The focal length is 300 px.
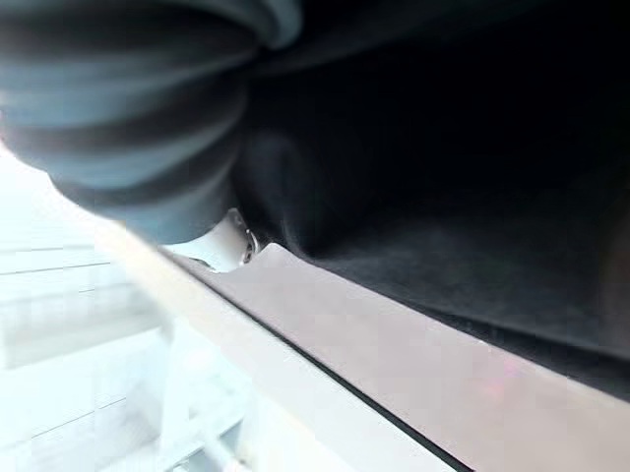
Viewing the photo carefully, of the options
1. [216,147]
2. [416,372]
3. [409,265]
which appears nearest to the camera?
[216,147]

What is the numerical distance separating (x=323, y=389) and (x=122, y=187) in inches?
8.56

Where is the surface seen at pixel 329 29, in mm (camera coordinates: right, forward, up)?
(5, 70, 52)

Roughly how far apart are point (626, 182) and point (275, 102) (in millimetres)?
93

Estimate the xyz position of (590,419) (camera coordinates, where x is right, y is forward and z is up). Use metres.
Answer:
(0.145, 0.148, -0.088)

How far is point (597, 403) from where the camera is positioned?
146mm

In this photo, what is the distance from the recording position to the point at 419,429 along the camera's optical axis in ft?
0.640

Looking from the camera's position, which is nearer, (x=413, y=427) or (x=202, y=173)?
(x=202, y=173)

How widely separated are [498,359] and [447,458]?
7.4 centimetres

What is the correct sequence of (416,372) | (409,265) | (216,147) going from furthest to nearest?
(416,372)
(409,265)
(216,147)

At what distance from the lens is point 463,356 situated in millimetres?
179

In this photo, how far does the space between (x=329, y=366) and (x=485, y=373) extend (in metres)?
0.106

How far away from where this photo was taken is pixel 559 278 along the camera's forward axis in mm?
83

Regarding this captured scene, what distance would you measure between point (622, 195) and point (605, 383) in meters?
0.058

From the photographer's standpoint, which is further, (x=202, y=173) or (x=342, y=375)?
(x=342, y=375)

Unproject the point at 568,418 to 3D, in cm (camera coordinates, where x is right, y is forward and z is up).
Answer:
(13.7, 15.3, -9.0)

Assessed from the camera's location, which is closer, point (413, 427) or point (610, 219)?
point (610, 219)

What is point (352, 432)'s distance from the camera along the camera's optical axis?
0.723 feet

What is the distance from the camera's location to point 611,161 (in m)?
0.071

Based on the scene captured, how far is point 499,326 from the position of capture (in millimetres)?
90

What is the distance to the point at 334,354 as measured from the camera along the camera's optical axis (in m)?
0.227

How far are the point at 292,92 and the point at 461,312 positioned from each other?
0.081 m

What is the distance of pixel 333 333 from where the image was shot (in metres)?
0.227
